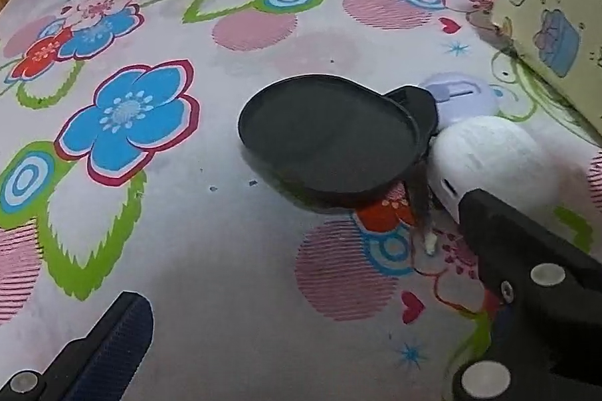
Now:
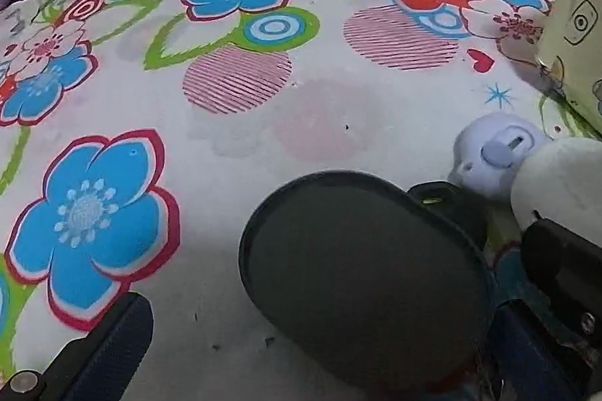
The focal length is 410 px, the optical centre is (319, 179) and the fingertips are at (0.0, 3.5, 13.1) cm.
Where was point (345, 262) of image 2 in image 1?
[311, 123]
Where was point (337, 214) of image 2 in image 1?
[310, 98]
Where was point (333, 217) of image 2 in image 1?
[307, 99]
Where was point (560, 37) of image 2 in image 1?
[507, 1]
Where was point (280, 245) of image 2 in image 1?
[267, 114]
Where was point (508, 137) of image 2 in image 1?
[457, 89]
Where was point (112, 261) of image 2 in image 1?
[143, 139]
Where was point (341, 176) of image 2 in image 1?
[318, 77]
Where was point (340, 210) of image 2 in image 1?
[312, 93]
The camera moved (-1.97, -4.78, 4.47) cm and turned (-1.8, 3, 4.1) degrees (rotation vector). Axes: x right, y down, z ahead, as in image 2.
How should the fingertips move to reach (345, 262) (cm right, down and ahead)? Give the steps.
Match in image 1: (311, 123)
Lens distortion: small
Without the rotation = (311, 123) rotated by (1.8, -3, -4.1) degrees = (285, 111)
Disparity in y = 111 - 262 = -151 px
Pixels from centre = 111 - 179 = -68 px
Depth = (focal length * move down - pixels from centre * move ahead) / disparity = (410 * (-4.78) - (-68) * 4.47) / (-151) = (-1959.8 - (-303.96)) / (-151) = -1655.84 / (-151) = 11.0 cm
Right of the camera = (x - centre x) * depth / focal length = (345 - 319) * 11.0 / 410 = 0.7 cm
Down from the camera = (y - centre y) * depth / focal length = (262 - 179) * 11.0 / 410 = 2.2 cm
Offset = (right, down, depth) - fingertips = (0.7, 2.2, 11.0) - (0.0, 3.5, 13.1) = (0.7, -1.3, -2.1) cm
Between the fingers? maybe
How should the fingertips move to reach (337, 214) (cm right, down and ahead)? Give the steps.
Match in image 1: (310, 98)
Lens distortion: small
Without the rotation = (310, 98) rotated by (1.8, -3, -4.1) degrees = (282, 86)
Disparity in y = 86 - 214 = -128 px
Pixels from centre = 86 - 179 = -93 px
Depth = (focal length * move down - pixels from centre * move ahead) / disparity = (410 * (-4.78) - (-93) * 4.47) / (-128) = (-1959.8 - (-415.71)) / (-128) = -1544.09 / (-128) = 12.1 cm
Right of the camera = (x - centre x) * depth / focal length = (337 - 319) * 12.1 / 410 = 0.5 cm
Down from the camera = (y - centre y) * depth / focal length = (214 - 179) * 12.1 / 410 = 1.0 cm
Offset = (right, down, depth) - fingertips = (0.5, 1.0, 12.1) - (0.0, 3.5, 13.1) = (0.5, -2.5, -1.0) cm
Between the fingers? no
